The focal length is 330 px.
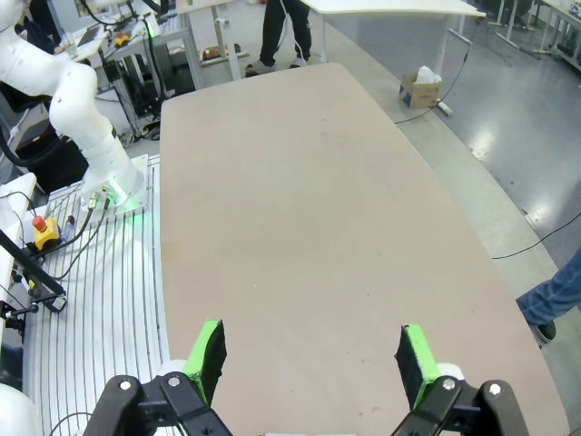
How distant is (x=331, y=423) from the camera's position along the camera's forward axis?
40.8cm

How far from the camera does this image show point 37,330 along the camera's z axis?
2.134 feet

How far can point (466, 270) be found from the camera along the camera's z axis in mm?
528

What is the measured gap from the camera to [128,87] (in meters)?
2.149

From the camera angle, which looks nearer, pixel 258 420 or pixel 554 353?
pixel 258 420

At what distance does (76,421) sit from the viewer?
530 mm

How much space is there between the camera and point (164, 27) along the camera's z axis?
1.960 m

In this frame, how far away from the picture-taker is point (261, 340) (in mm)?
493

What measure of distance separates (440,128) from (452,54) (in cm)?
161.6

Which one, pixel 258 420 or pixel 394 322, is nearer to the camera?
pixel 258 420

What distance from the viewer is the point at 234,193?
0.678m

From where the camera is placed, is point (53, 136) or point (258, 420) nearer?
point (258, 420)

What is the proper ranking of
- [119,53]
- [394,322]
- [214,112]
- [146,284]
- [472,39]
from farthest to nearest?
[472,39]
[119,53]
[214,112]
[146,284]
[394,322]

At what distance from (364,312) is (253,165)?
409 millimetres

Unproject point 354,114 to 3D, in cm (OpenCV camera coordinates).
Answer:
(17.1, -30.7, 81.4)

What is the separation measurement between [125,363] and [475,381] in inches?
27.02

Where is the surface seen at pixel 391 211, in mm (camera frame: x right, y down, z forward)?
(200, -38, 619)

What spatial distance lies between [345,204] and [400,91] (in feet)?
7.213

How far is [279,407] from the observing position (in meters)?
0.428

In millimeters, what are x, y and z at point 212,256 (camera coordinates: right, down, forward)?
(-144, 48, 591)

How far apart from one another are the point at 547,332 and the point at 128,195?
1845 mm

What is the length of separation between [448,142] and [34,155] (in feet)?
9.898

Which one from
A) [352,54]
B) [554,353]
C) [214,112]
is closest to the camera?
[214,112]
